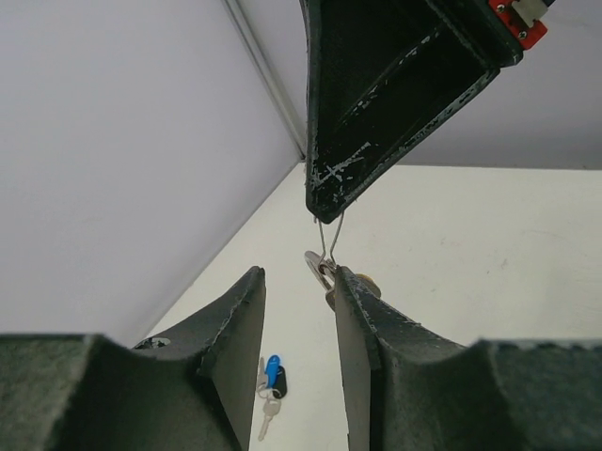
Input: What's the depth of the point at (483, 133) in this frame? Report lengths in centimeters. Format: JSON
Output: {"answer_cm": 65.6}
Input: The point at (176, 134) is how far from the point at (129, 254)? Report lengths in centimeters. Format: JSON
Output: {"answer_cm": 24.5}
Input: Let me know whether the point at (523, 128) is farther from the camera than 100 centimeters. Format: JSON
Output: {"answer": false}
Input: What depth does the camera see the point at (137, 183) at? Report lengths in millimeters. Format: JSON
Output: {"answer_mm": 674}
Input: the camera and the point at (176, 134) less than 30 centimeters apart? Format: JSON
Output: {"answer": false}
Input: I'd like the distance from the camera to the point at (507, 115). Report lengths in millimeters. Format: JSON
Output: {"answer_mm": 607}
